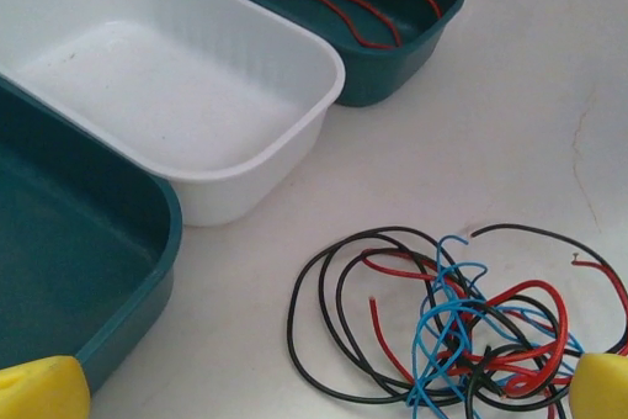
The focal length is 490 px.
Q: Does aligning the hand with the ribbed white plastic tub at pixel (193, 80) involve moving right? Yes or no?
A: No.
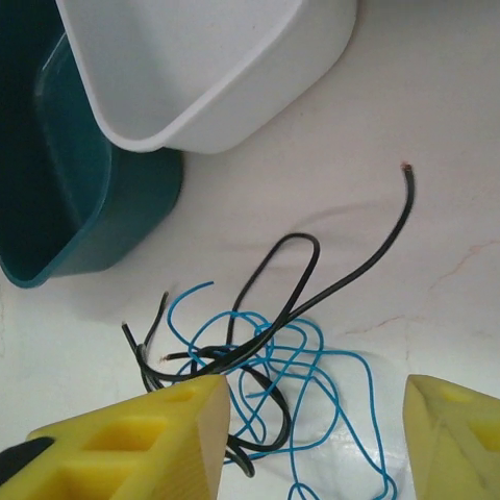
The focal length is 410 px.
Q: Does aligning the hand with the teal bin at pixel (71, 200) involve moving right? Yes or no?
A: No.
